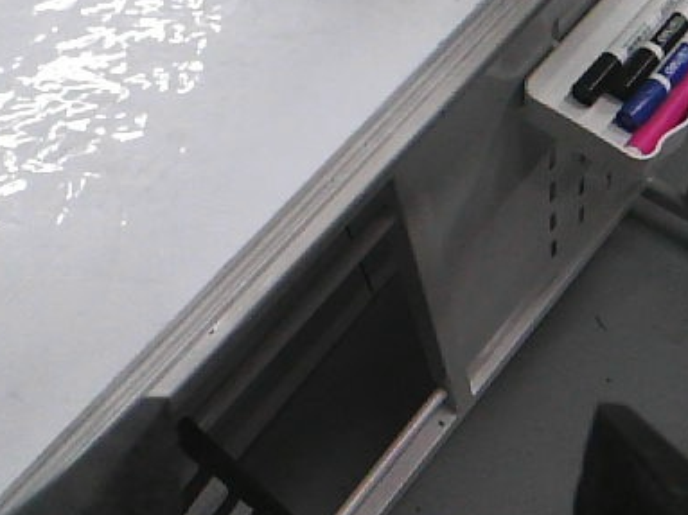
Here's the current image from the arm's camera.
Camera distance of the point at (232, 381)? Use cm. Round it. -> 43
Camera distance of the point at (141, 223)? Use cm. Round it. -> 30
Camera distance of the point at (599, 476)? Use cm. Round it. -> 11
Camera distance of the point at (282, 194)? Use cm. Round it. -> 32
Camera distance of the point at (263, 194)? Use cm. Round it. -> 31
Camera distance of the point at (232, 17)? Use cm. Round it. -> 30
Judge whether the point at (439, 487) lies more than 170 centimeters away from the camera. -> nope
